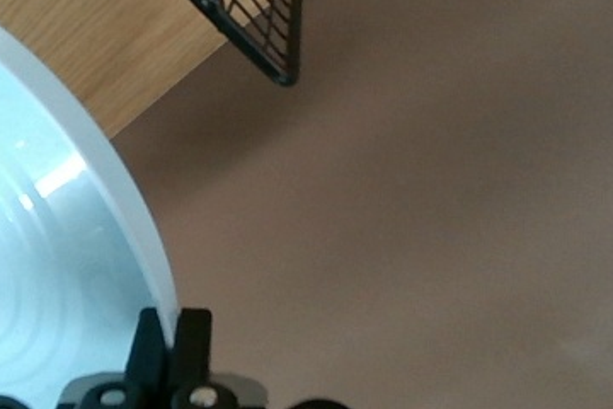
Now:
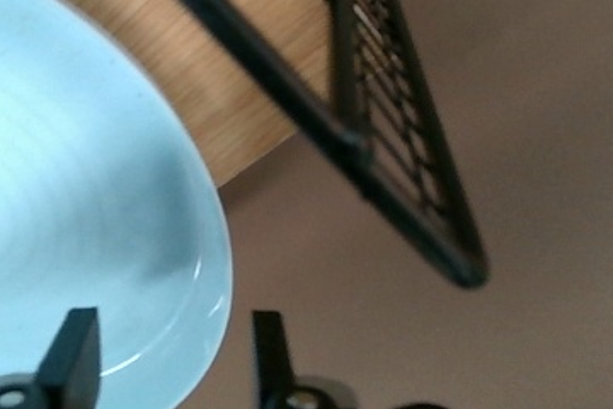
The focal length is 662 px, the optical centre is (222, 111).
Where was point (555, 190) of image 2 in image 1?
[471, 112]
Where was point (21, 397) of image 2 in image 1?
on the gripper
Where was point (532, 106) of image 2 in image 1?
[447, 41]
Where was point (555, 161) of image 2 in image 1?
[470, 87]
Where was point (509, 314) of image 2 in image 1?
[440, 221]
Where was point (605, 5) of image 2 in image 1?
out of view
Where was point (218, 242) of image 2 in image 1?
moved
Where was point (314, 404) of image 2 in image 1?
on the gripper
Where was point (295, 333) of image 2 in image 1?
[262, 242]
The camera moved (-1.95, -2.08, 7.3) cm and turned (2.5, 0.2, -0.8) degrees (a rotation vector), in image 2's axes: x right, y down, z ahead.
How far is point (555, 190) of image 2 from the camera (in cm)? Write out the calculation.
In image 1: (471, 112)
Lens distortion: small
With the camera's turn undone = (471, 112) rotated by (-2.5, -0.2, 0.8) degrees = (468, 144)
Disparity in x = 468 − 555 = -87 px
Pixels from centre = 468 − 222 = 246 px
Depth = (focal length × move right − pixels from centre × move ahead) / disparity = (662 × (-1.95) − 246 × 7.3) / (-87) = (-1290.9 − 1795.8) / (-87) = -3086.7 / (-87) = 35.5 cm
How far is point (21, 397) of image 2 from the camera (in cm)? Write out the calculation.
In image 1: it moves with the camera, so can't triangulate
Depth ≈ 11.8 cm
